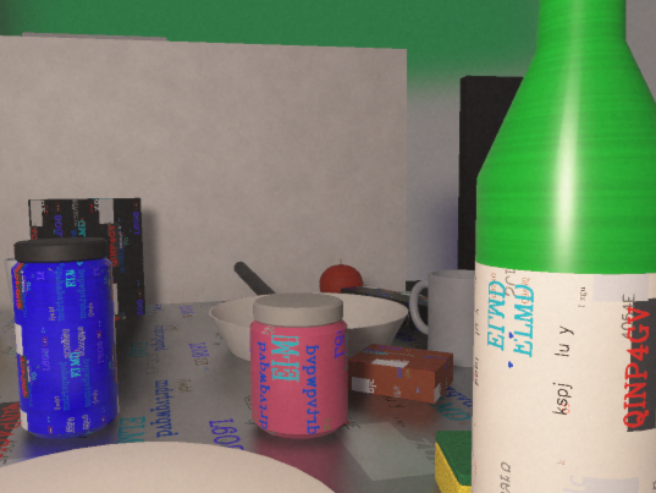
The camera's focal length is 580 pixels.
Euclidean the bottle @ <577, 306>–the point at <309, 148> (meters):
0.89
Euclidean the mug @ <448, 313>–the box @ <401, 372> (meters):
0.13
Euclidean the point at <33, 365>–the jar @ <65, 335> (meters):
0.03
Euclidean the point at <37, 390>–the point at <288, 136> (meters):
0.74
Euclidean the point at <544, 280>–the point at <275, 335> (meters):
0.24
